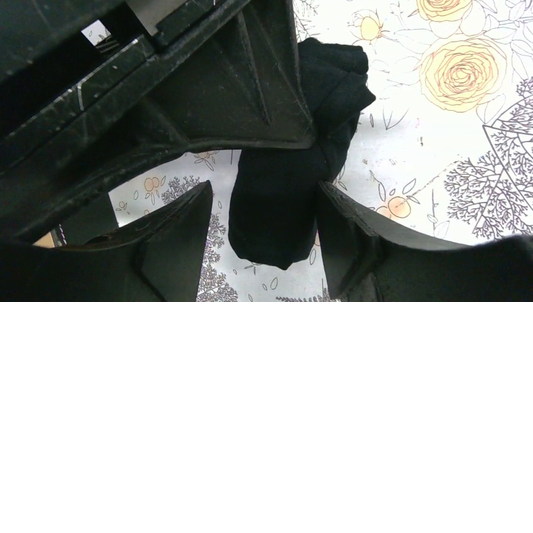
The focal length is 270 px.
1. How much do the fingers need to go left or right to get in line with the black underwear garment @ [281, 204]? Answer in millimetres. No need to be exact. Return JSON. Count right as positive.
{"right_mm": 9}
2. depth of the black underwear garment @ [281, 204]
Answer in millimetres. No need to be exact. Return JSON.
{"result_mm": 134}
